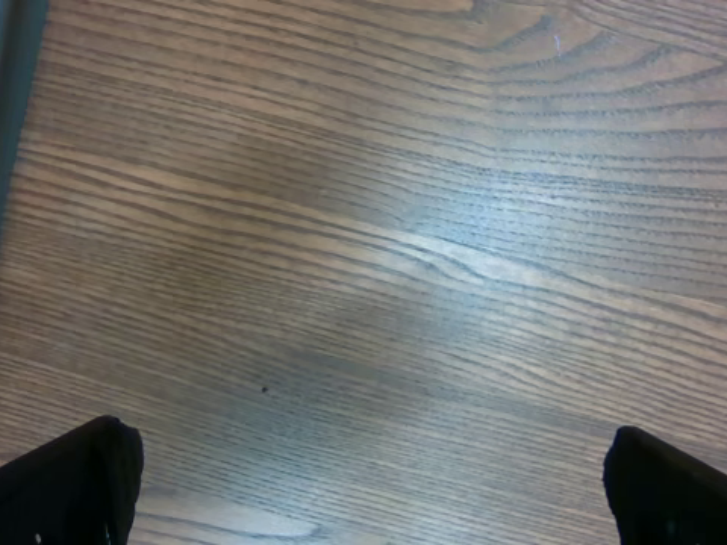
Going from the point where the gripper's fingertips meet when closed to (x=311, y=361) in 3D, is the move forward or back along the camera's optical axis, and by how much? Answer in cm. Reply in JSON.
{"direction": "forward", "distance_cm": 16.2}

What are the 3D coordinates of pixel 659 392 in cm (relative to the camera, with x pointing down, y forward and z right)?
(6.4, 25.6, 15.7)

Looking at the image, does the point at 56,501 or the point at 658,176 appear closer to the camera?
the point at 56,501

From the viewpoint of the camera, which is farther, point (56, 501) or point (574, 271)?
point (574, 271)

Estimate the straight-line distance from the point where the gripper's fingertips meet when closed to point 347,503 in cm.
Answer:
19.0

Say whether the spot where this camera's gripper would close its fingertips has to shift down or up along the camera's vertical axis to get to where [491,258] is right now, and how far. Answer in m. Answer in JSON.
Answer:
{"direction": "up", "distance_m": 0.041}

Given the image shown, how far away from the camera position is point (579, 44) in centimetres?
24.5

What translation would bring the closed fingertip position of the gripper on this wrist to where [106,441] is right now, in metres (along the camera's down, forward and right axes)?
(-0.004, -0.007, -0.046)

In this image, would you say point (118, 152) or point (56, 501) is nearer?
point (56, 501)

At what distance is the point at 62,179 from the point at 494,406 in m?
0.253

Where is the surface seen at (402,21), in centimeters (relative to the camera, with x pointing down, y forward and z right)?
(-12.5, 24.5, 1.9)

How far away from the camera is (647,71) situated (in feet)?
0.804

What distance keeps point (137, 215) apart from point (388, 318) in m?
0.140

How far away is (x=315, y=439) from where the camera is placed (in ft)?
0.853

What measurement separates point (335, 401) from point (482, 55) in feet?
0.632

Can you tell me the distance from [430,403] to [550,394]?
6.3cm

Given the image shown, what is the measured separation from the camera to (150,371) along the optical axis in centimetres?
25.9

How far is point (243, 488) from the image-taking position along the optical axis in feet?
0.861

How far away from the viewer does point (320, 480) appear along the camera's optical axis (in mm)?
261

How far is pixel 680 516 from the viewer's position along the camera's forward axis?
7.3cm

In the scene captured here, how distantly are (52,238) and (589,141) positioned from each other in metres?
0.281

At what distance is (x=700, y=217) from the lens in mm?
250

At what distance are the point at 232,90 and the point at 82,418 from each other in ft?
0.622

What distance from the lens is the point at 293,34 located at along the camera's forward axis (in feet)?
0.808

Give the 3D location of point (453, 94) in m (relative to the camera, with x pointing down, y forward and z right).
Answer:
(-0.090, 0.247, 0.045)
